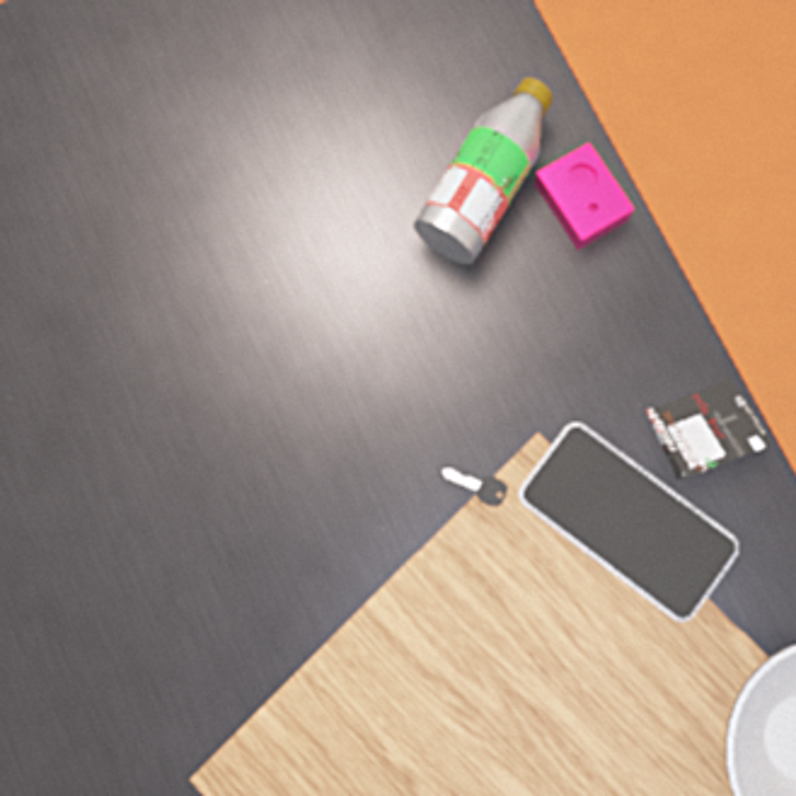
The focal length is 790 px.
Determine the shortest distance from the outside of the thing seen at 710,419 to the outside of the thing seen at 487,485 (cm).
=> 13 cm
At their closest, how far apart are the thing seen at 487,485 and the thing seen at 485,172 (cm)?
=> 16 cm
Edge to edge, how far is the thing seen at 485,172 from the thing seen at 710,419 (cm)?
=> 18 cm
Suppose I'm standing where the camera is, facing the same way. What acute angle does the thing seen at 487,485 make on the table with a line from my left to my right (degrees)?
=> 24°
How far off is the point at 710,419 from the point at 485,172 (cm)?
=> 26 cm
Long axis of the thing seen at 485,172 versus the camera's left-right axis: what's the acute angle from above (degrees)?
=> 59°
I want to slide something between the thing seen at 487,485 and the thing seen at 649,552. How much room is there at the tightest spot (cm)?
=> 1 cm
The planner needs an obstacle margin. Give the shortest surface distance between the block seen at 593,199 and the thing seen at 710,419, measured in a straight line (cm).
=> 14 cm
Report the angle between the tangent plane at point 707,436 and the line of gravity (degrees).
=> 68°
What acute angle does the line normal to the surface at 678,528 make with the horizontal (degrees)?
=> 90°
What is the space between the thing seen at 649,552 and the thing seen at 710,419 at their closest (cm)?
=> 1 cm
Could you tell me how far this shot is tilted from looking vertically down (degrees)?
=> 12°
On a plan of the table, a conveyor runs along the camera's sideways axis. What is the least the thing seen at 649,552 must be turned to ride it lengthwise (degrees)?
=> 38°
